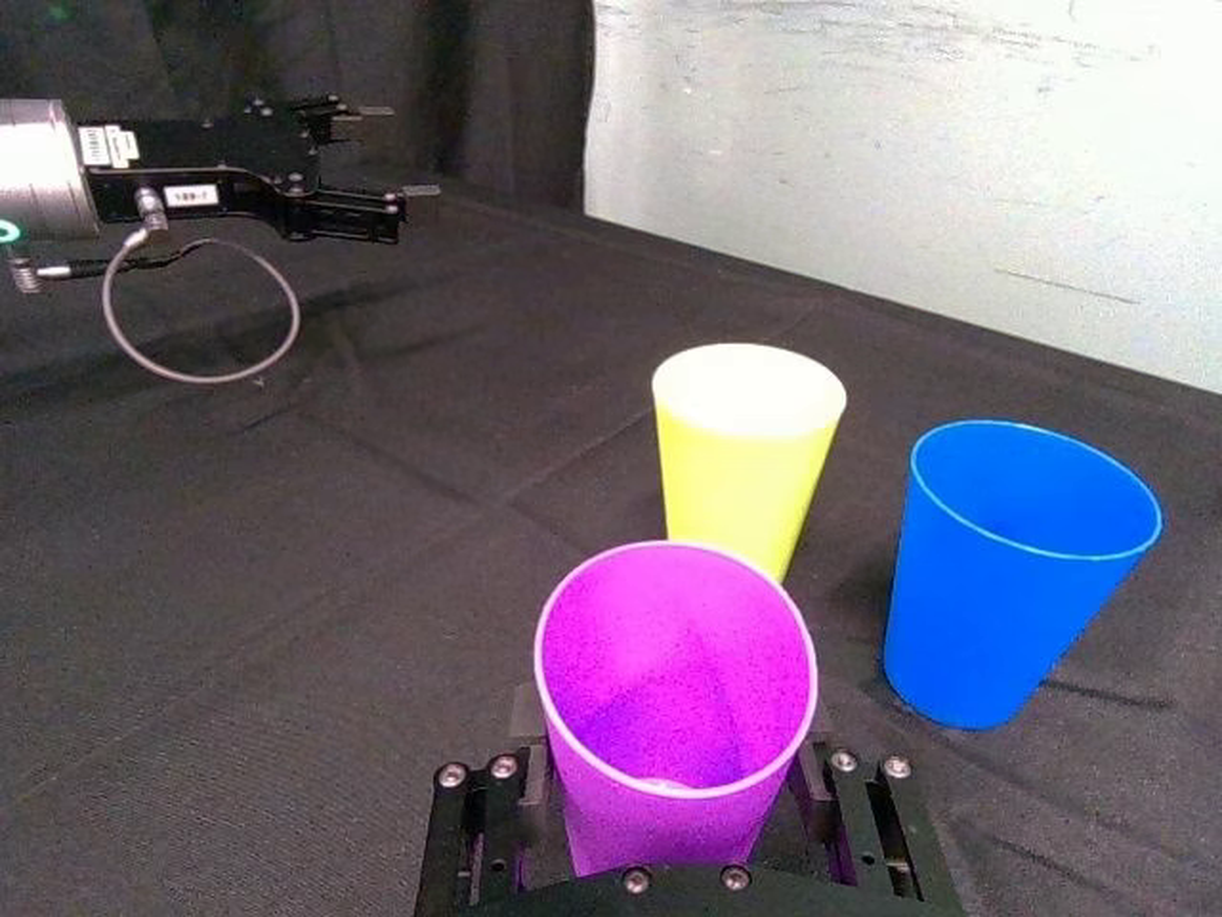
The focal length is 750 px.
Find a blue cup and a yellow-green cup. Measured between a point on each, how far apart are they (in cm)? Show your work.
Blue cup: at (1028, 524), depth ≈ 23.8 cm
Yellow-green cup: at (757, 444), depth ≈ 22.4 cm
Gap in the image plane ≈ 9.3 cm
Depth gap = 23.8 - 22.4 = 1.4 cm
Distance = √(gap in the image plane² + depth gap²) = √(9.3² + 1.4²) = 9.4 cm
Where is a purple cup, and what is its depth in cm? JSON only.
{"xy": [676, 673], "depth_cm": 18.6}
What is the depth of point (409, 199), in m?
0.361
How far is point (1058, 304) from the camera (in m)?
0.685
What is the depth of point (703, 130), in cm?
87.3
